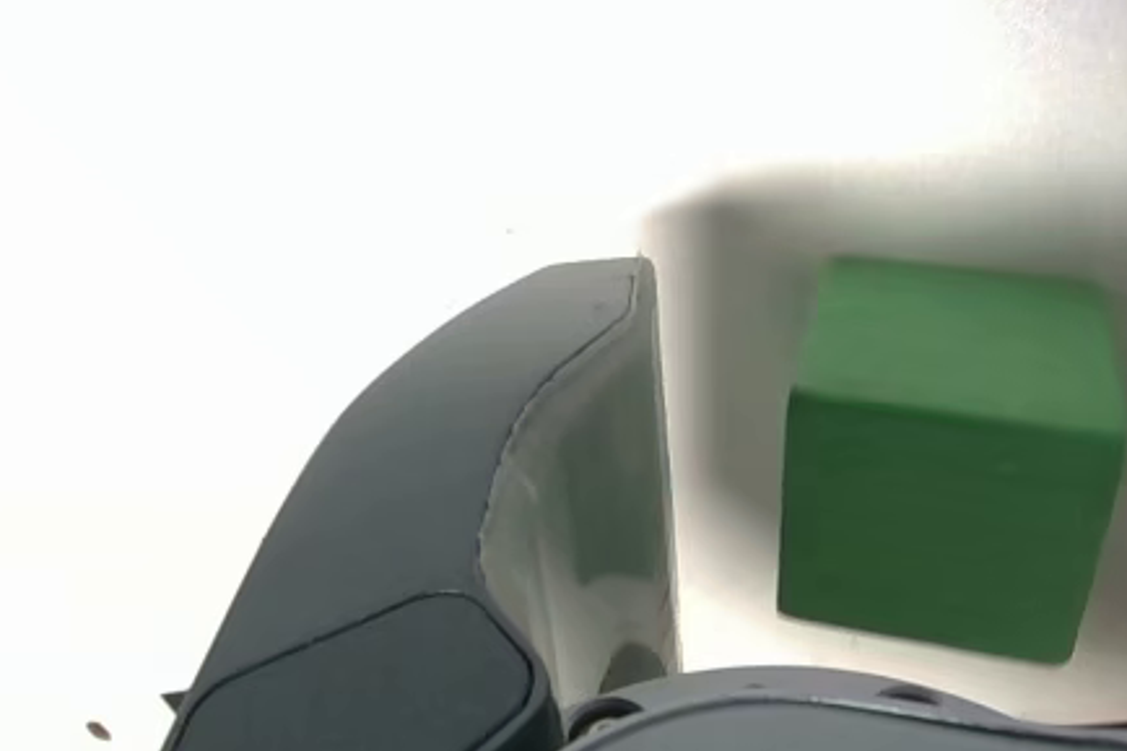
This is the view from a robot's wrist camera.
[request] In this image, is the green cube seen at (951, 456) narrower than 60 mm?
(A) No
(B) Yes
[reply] B
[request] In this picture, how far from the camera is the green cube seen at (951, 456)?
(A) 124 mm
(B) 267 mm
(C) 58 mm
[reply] A
